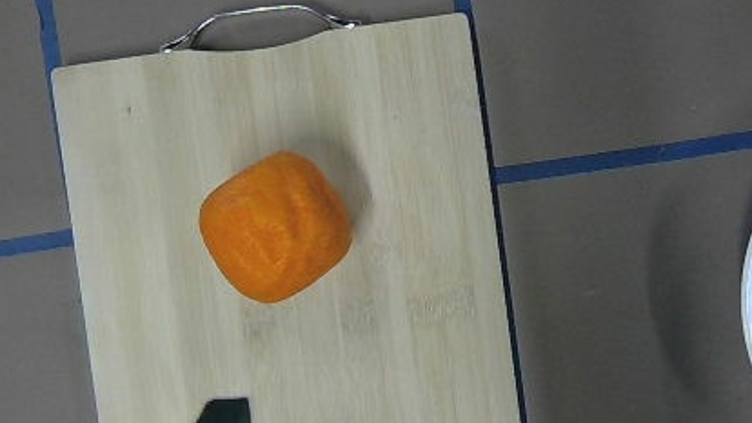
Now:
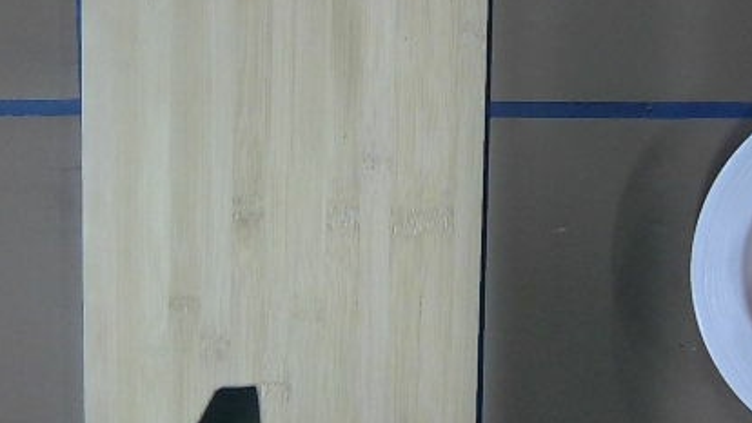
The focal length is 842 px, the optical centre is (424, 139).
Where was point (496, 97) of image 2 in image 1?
[499, 162]
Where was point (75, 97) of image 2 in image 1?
[66, 227]
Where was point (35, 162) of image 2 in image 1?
[34, 301]
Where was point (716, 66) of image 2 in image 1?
[728, 96]
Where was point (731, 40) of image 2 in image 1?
[739, 67]
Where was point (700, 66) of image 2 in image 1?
[710, 99]
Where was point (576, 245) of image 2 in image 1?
[610, 308]
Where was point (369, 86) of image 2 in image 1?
[365, 172]
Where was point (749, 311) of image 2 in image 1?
out of view
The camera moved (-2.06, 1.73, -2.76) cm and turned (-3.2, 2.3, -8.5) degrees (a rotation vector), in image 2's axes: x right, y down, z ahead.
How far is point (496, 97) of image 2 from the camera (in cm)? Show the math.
Same point in image 1: (499, 162)
Lens distortion: small
With the camera's turn undone = (499, 162) rotated by (3.2, -2.3, 8.5) degrees = (464, 123)
Parallax in x = 464 - 496 = -32 px
Pixels from centre = 464 - 424 = 40 px
Depth = (focal length × move right - pixels from centre × move ahead) / parallax = (842 × (-2.06) - 40 × (-2.76)) / (-32) = (-1734.52 - (-110.4)) / (-32) = -1624.12 / (-32) = 50.8 cm
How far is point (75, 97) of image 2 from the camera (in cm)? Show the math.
Same point in image 1: (66, 227)
Lens distortion: small
With the camera's turn undone = (66, 227) rotated by (3.2, -2.3, 8.5) degrees = (21, 124)
Parallax in x = 21 - 75 = -54 px
Pixels from centre = 21 - 424 = -403 px
Depth = (focal length × move right - pixels from centre × move ahead) / parallax = (842 × (-2.06) - (-403) × (-2.76)) / (-54) = (-1734.52 - 1112.28) / (-54) = -2846.8 / (-54) = 52.7 cm
